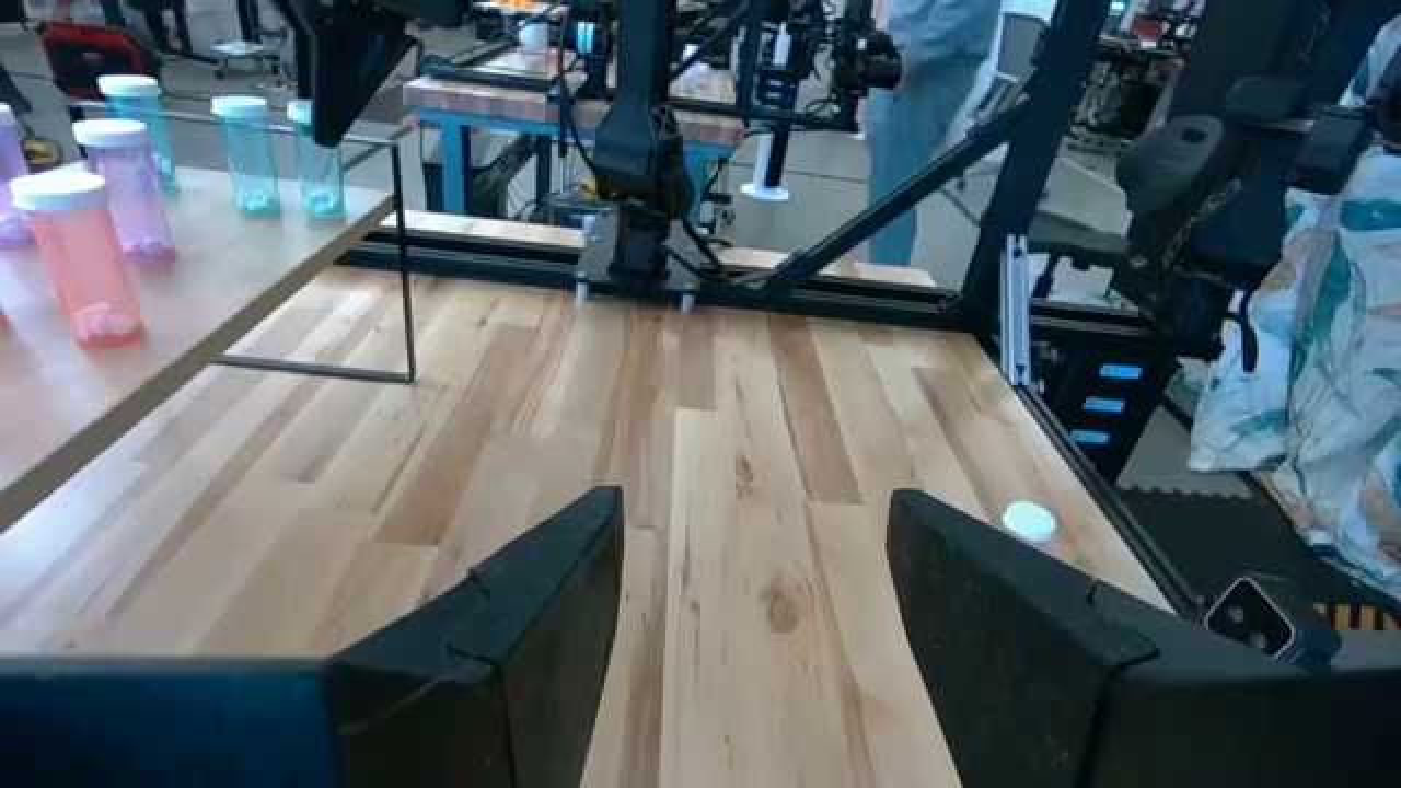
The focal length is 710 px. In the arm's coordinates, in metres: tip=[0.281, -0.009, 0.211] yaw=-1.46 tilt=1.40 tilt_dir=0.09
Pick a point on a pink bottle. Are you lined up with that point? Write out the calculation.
Pink bottle: at (60, 195)
Where the gripper would land if it went straight down: below the image
Offset right in the image: about -0.244 m
Offset up in the image: about 0.170 m
Image right, in the arm's axes = (cos(yaw), sin(yaw)) = (cos(-1.46), sin(-1.46)) = (0.111, -0.994)
Image up, in the arm's axes = (-sin(yaw), cos(yaw)) = (0.994, 0.111)
Move = offset right * image right + offset up * image up = -0.244 * (0.111, -0.994) + 0.170 * (0.994, 0.111) = (0.142, 0.261) m
Target = tip + move = (0.281, -0.009) + (0.142, 0.261) = (0.423, 0.252) m
Length of the move = sqrt(0.142^2 + 0.261^2) = 0.297 m
Lined up (within 0.02 m)? 0.297 >= 0.02, so no
